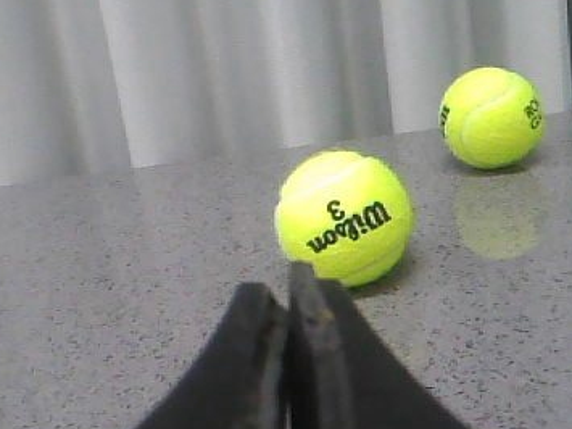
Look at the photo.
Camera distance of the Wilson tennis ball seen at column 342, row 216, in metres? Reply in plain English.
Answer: 0.37m, roughly.
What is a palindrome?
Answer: A palindrome is a word or phrase that reads the same forwards and backwards, such as "level".
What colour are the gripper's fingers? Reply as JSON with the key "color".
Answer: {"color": "black"}
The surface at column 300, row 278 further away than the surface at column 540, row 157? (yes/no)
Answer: no
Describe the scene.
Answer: Two yellow-green tennis balls rest on a speckled grey surface, one nearer the camera and the other further back on the right. Behind them is a pale, ridged backdrop. The dark, blurry tips of a gripper show at the bottom of the view.
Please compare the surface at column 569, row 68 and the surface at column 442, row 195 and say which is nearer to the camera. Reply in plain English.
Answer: The surface at column 442, row 195, it seems.
